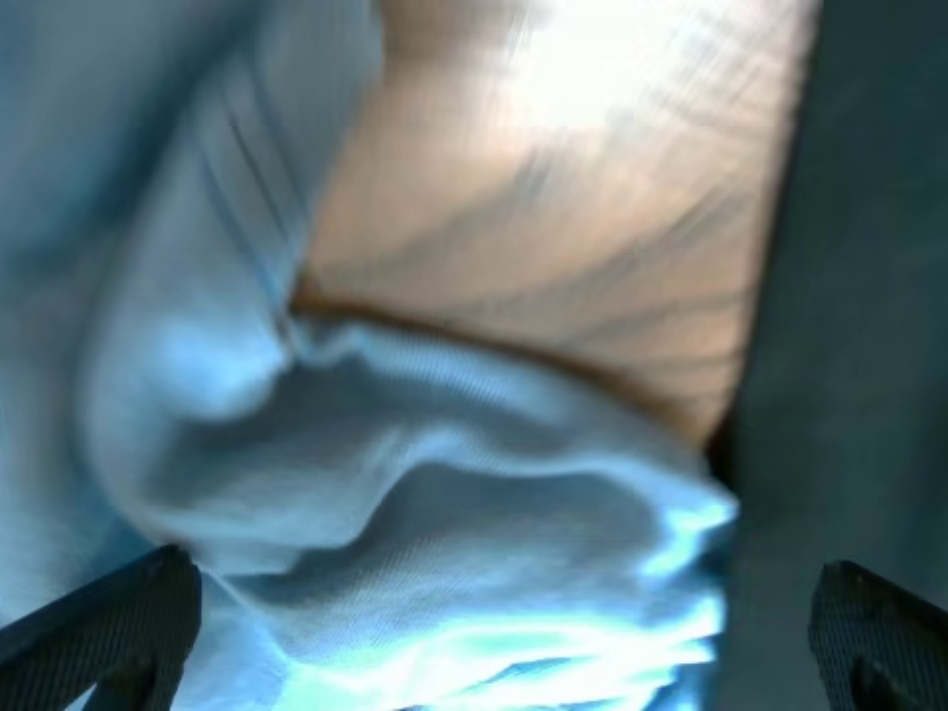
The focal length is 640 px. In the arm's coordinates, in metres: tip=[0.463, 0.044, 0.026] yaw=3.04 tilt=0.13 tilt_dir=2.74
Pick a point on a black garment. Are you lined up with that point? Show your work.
Black garment: at (927, 453)
Going straight down, the gripper lands at: (488, 473)
Gap right in the image ≈ 0.089 m
Gap up in the image ≈ -0.003 m
Image right, in the arm's axes = (cos(yaw), sin(yaw)) = (cos(3.04), sin(3.04)) = (-0.995, 0.101)
Image up, in the arm's axes = (-sin(yaw), cos(yaw)) = (-0.101, -0.995)
Move = gap right × image right + gap up × image up = 0.089 × (-0.995, 0.101) + (-0.003) × (-0.101, -0.995) = (-0.088, 0.012) m
Goal = tip + move = (0.463, 0.044) + (-0.088, 0.012) = (0.375, 0.056) m
Length of the move = √((-0.088)² + 0.012²) = 0.089 m
Lined up (within 0.02 m)? 0.089 ≥ 0.02, so no
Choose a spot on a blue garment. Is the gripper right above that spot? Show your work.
Blue garment: at (443, 522)
Going straight down, the gripper lands at: (488, 473)
Gap right in the image ≈ -0.008 m
Gap up in the image ≈ -0.009 m
Image right, in the arm's axes = (cos(yaw), sin(yaw)) = (cos(3.04), sin(3.04)) = (-0.995, 0.101)
Image up, in the arm's axes = (-sin(yaw), cos(yaw)) = (-0.101, -0.995)
Move = gap right × image right + gap up × image up = -0.008 × (-0.995, 0.101) + (-0.009) × (-0.101, -0.995) = (0.009, 0.008) m
Goal = tip + move = (0.463, 0.044) + (0.009, 0.008) = (0.472, 0.052) m
Length of the move = √(0.009² + 0.008²) = 0.012 m
Lined up (within 0.02 m)? 0.012 < 0.02, so yes
